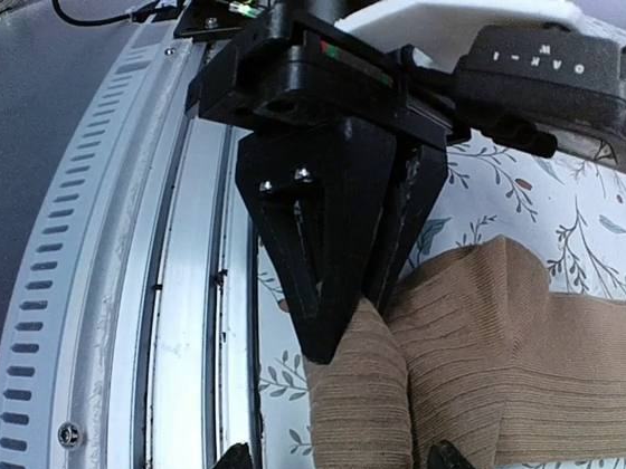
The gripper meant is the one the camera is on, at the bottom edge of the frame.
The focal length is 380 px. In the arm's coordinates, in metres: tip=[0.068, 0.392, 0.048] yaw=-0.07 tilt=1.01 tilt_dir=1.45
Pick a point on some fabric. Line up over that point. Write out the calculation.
Fabric: pixel (524, 373)
Spot straight below the gripper: (338, 462)
Gap right in the image: about 0.076 m
Gap up in the image: about 0.028 m
Image right, in the arm's axes = (cos(yaw), sin(yaw)) = (cos(-0.07), sin(-0.07)) = (0.998, -0.070)
Image up, in the arm's axes = (-sin(yaw), cos(yaw)) = (0.070, 0.998)
Move = gap right * image right + gap up * image up = 0.076 * (0.998, -0.070) + 0.028 * (0.070, 0.998) = (0.078, 0.023) m
Target = tip + move = (0.068, 0.392) + (0.078, 0.023) = (0.146, 0.415) m
Distance to move = sqrt(0.078^2 + 0.023^2) = 0.081 m
Lined up to begin with (within 0.02 m)? 0.081 >= 0.02, so no
